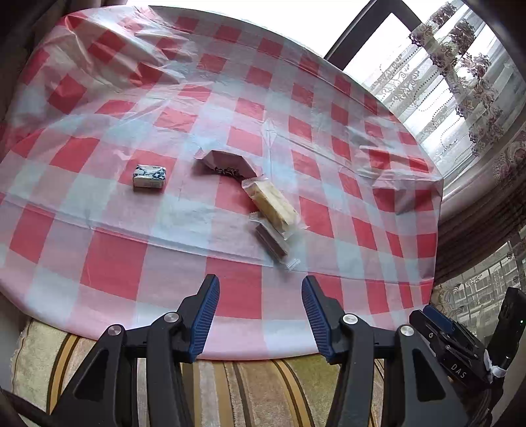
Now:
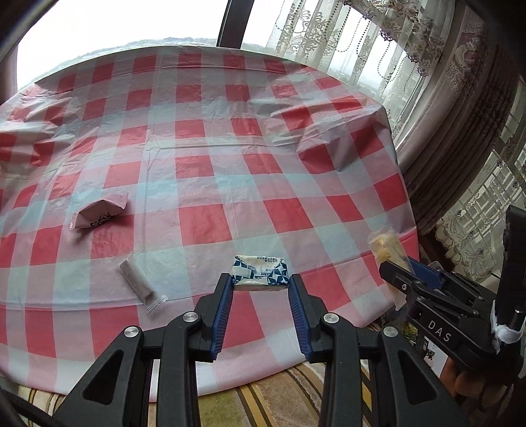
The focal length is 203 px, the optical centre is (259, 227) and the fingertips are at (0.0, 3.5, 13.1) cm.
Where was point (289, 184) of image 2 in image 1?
[366, 211]
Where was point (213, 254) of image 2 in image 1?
[322, 244]
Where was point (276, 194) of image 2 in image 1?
[359, 215]
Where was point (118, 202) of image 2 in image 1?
[252, 167]
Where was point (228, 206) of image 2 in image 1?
[331, 211]
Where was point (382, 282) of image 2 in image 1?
[406, 307]
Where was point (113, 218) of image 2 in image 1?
[239, 178]
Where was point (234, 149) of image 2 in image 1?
[333, 164]
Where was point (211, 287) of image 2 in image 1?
[321, 269]
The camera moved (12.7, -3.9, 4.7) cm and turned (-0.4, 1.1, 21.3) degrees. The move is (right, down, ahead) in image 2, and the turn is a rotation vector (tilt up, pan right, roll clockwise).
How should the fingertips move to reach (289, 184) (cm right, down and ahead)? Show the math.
Match in image 1: (366, 211)
Lens distortion: too large to triangulate
Estimated depth ≈ 30.9 cm
Right of the camera = (x - centre x) · depth / focal length = (289 - 259) · 30.9 / 203 = 4.6 cm
Down from the camera = (y - centre y) · depth / focal length = (184 - 227) · 30.9 / 203 = -6.5 cm
Offset = (right, down, depth) - fingertips = (4.6, -6.5, 30.9) - (0.0, 3.5, 13.1) = (4.6, -10.0, 17.8) cm
Is that point where the fingertips would close? no
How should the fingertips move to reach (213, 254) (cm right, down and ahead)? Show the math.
Match in image 1: (322, 244)
Lens distortion: small
Corrected for the turn = (322, 244) rotated by (0.4, -1.1, -21.3) degrees = (319, 219)
Disparity in x = 319 - 213 = 106 px
Pixels from centre = 319 - 259 = 60 px
Depth = (focal length · move right - pixels from centre · move ahead) / disparity = (203 · 12.7 - 60 · 4.7) / 106 = (2578.1 - 282) / 106 = 2296.1 / 106 = 21.7 cm
Right of the camera ≈ -5.1 cm
Down from the camera ≈ 3.0 cm
Offset = (right, down, depth) - fingertips = (-5.1, 3.0, 21.7) - (0.0, 3.5, 13.1) = (-5.1, -0.5, 8.6) cm
Is that point where the fingertips would close? no
